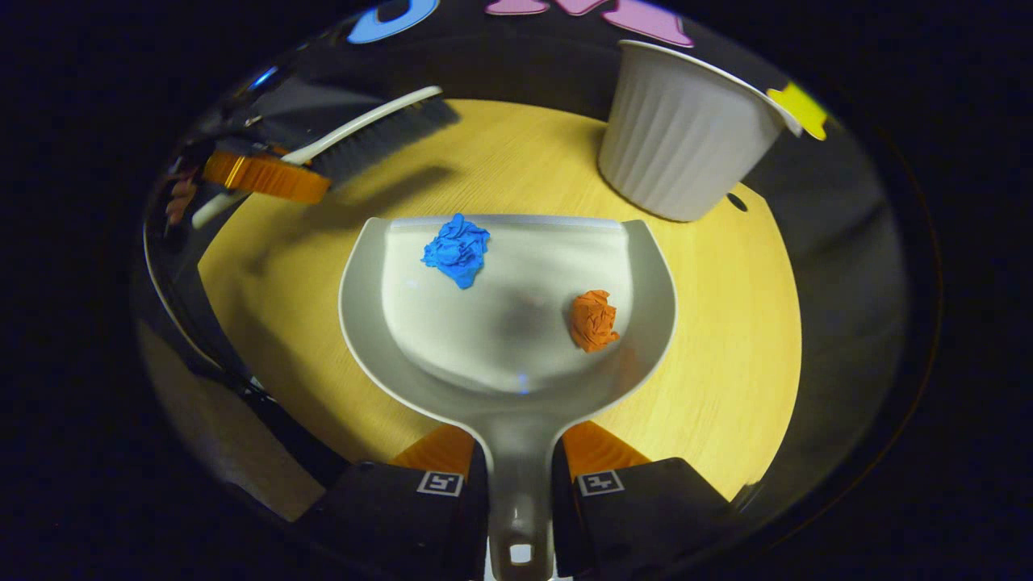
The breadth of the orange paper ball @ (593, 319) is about 2.9 centimeters.
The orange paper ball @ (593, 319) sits 15.1 centimeters from the camera.
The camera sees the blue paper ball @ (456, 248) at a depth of 16.0 centimeters.
